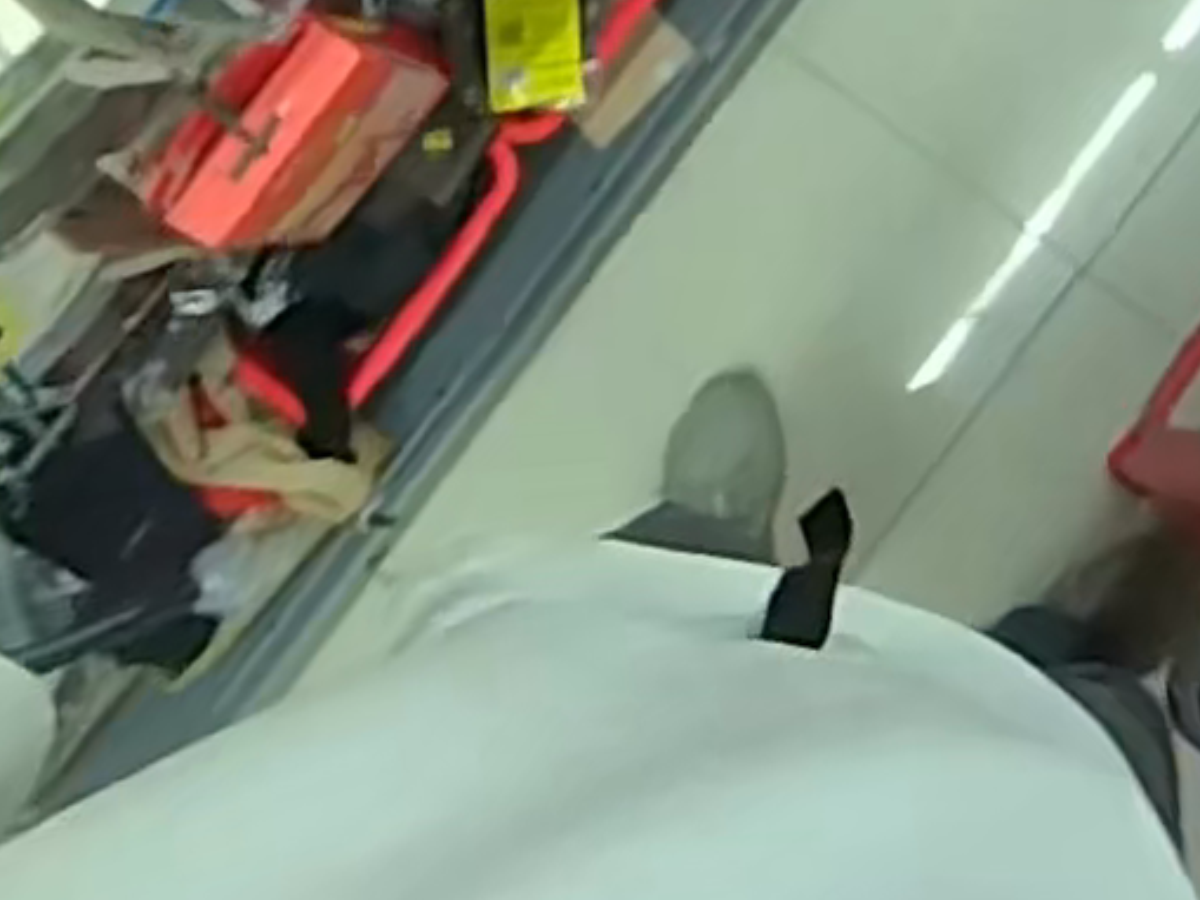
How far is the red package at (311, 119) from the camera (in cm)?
98.3
